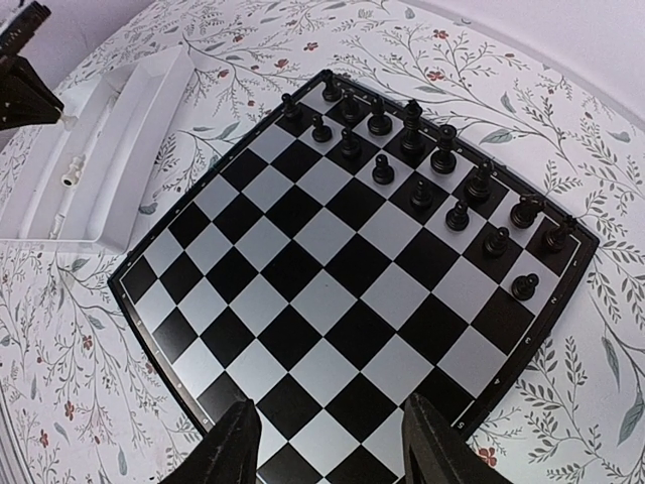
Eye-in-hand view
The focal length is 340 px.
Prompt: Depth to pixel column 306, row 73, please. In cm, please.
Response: 33 centimetres

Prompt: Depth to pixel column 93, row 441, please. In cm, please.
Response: 22 centimetres

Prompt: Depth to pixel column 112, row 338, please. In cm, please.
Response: 26 centimetres

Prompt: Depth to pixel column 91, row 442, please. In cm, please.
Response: 22 centimetres

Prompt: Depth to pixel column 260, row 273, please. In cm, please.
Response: 23 centimetres

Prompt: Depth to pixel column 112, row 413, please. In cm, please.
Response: 23 centimetres

